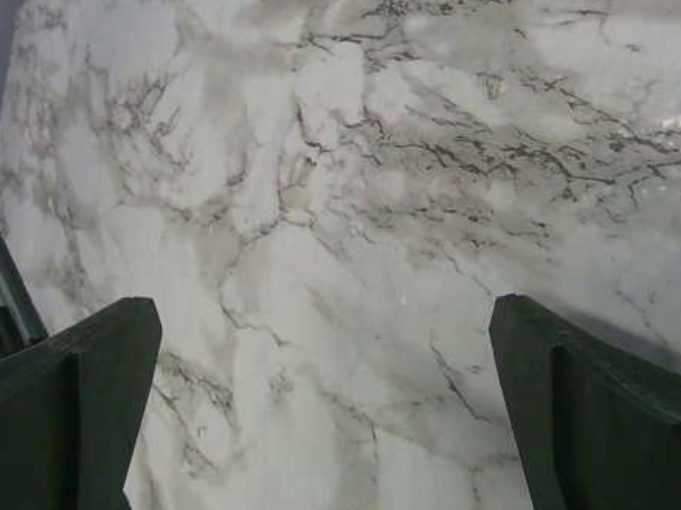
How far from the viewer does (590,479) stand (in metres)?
0.092

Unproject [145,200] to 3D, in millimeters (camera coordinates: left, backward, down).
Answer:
(112, -349, -31)

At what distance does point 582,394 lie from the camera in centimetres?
9.4

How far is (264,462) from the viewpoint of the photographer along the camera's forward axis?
250mm

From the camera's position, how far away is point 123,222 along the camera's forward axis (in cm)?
37.2

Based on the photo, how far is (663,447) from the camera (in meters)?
0.070

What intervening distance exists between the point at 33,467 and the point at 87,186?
1.202ft

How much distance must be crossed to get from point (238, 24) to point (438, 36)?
0.417 ft

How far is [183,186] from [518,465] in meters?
0.219

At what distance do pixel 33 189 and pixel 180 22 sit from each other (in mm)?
286

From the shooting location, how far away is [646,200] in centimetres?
13.8

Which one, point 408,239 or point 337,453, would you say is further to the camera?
point 337,453

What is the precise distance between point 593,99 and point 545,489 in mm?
92

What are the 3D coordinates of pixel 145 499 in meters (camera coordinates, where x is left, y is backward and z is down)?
(0.106, -0.335, 0.133)

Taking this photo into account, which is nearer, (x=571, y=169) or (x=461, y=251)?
(x=571, y=169)

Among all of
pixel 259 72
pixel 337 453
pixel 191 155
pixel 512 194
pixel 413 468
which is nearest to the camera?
pixel 512 194

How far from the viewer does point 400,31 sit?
19.9 centimetres

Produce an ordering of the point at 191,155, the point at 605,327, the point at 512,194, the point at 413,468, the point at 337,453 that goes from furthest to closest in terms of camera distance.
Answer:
the point at 191,155, the point at 337,453, the point at 413,468, the point at 512,194, the point at 605,327

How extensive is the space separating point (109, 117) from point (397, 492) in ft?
1.029

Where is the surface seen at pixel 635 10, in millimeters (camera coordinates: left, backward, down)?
(-70, -141, -58)

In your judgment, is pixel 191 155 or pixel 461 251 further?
pixel 191 155

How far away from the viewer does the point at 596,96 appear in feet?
0.485

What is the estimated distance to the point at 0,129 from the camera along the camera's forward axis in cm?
64.0
